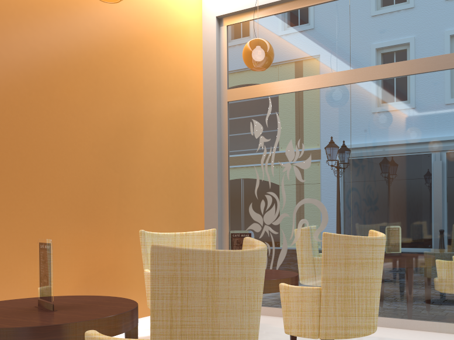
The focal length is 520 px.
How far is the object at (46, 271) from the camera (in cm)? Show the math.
Edges: (47, 239), (47, 309)
Actual size ~ 34.0 cm
Size in pixels = 309 - 239 = 70 px
Distance from the camera = focal length * actual size / size in pixels = 520 * 34.0 / 70 = 252.6 cm
